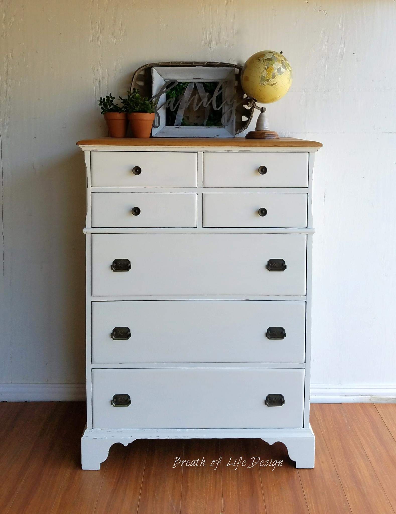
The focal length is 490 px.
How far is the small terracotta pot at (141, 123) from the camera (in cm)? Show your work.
Edges: (128, 117), (154, 117)
Physical size ≈ 11.4 cm
Apparent size = 154 - 128 = 26 px
Depth = focal length · physical size / apparent size = 490 · 11.4 / 26 = 214.8 cm
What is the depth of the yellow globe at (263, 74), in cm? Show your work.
Edges: (265, 50), (265, 104)
Physical size ≈ 23.1 cm
Apparent size = 104 - 50 = 54 px
Depth = focal length · physical size / apparent size = 490 · 23.1 / 54 = 209.6 cm
